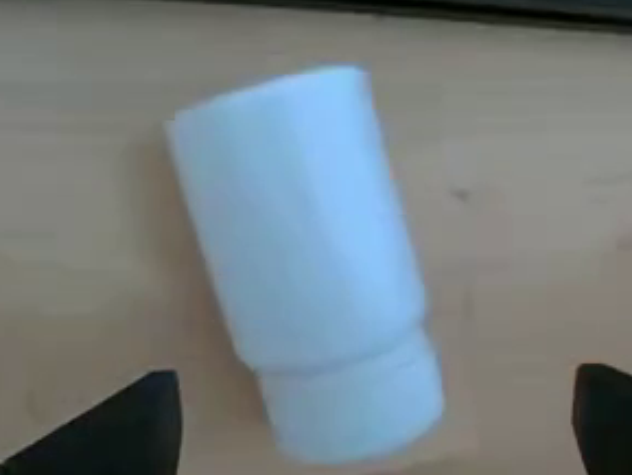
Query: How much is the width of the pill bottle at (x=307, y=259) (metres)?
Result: Roughly 0.040 metres
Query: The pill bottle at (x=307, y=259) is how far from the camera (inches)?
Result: Roughly 5.2 inches
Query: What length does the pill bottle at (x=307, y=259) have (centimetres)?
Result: Roughly 7.4 centimetres
